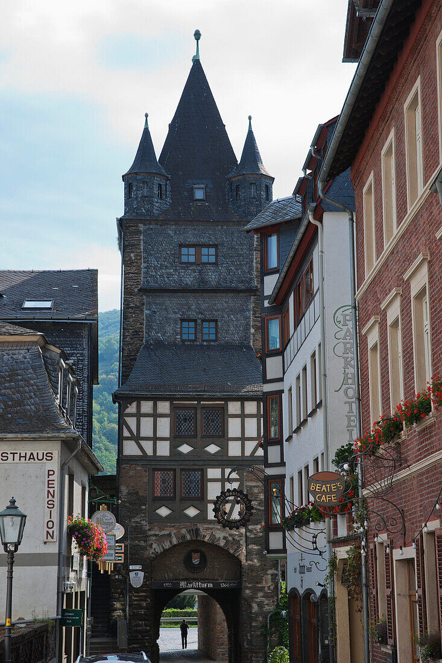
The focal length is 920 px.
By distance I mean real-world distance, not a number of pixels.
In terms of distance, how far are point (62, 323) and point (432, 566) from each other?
23.0 meters

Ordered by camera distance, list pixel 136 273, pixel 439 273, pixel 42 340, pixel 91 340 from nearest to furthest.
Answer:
1. pixel 439 273
2. pixel 42 340
3. pixel 91 340
4. pixel 136 273

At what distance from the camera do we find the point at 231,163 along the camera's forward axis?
40406 mm

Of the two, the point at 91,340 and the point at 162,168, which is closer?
the point at 91,340

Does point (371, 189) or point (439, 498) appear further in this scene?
point (371, 189)

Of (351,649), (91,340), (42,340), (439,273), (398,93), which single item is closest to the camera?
(439,273)

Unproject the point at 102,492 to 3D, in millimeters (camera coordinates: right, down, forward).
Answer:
(-4042, 5516, 31297)

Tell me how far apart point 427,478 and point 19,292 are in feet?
84.7

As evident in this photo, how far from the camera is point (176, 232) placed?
1508 inches

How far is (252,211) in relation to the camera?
1519 inches

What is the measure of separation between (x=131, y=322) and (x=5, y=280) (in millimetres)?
5363

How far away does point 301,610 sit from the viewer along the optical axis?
2006 centimetres

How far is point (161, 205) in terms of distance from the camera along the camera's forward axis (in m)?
38.7

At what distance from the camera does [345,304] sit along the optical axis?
53.5 ft

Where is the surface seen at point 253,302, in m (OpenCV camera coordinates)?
(1.34, -1.20, 37.56)

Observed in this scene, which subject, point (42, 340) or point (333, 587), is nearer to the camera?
point (333, 587)

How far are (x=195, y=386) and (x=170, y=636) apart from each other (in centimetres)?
2601

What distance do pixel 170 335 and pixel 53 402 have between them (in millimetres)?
16680

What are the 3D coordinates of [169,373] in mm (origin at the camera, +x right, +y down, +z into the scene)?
(-1944, 1571, 34312)

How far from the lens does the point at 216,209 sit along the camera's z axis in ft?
128

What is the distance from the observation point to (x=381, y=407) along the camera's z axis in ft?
38.2

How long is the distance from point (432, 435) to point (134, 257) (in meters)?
29.8

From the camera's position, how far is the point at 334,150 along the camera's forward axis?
13055mm
